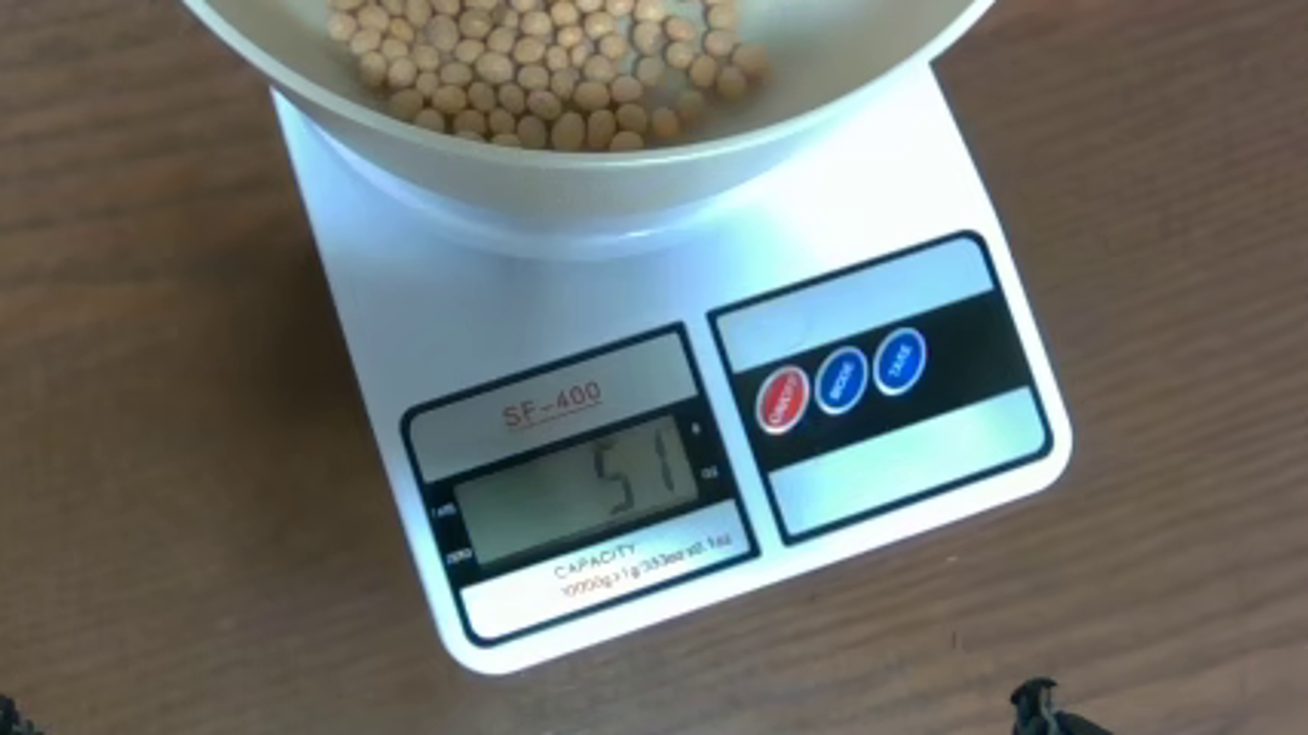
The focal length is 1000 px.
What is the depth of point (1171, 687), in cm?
23.0
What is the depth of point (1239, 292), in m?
0.249
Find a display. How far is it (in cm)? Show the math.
Location: (614, 479)
Edge pixels: (468, 526), (687, 456)
Apparent size = sqrt((687 - 468)^2 + (526 - 456)^2) = 230 px
True size ≈ 5.1 cm
Depth = focal length * true size / apparent size = 1000 * 5.1 / 230 = 22.2 cm
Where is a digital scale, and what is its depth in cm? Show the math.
Location: (715, 396)
Edge pixels: (366, 395), (982, 190)
Apparent size = sqrt((982 - 366)^2 + (395 - 190)^2) = 649 px
True size ≈ 15.0 cm
Depth = focal length * true size / apparent size = 1000 * 15.0 / 649 = 23.1 cm
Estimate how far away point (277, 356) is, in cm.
24.4
